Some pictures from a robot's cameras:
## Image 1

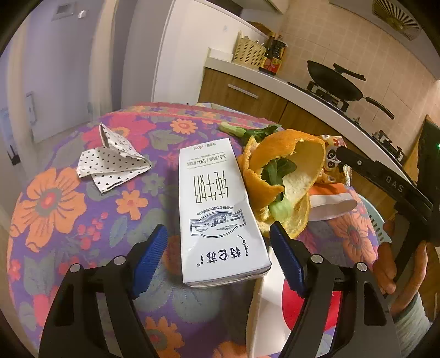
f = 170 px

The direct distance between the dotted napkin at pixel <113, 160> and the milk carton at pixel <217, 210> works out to 14.7 cm.
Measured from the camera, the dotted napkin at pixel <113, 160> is 17.5 cm away.
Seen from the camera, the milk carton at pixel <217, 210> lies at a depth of 12.0 cm.
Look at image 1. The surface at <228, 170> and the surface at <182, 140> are 13.7 cm apart.
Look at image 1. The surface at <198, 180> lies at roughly 14.1 cm from the camera.
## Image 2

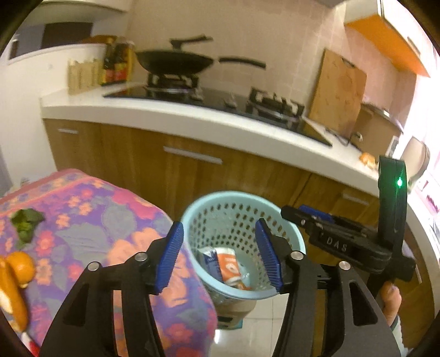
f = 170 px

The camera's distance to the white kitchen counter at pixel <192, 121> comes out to 33.6 cm.
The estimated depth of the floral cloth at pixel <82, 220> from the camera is 19.8 cm.
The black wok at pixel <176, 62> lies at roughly 44.6 cm from the camera.
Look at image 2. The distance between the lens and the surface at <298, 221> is 17.4 cm.
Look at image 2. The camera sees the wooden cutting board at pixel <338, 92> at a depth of 65.2 cm.
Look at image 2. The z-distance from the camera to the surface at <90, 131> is 38.8 cm.
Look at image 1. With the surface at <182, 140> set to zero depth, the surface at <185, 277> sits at -16.1 cm.
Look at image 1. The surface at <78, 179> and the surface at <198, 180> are 15.0 cm apart.
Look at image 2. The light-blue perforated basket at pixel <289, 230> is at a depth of 37.8 cm.
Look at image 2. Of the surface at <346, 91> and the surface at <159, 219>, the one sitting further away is the surface at <346, 91>.
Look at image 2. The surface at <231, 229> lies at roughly 48.7 cm from the camera.
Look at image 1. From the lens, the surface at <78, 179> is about 14.9 cm away.
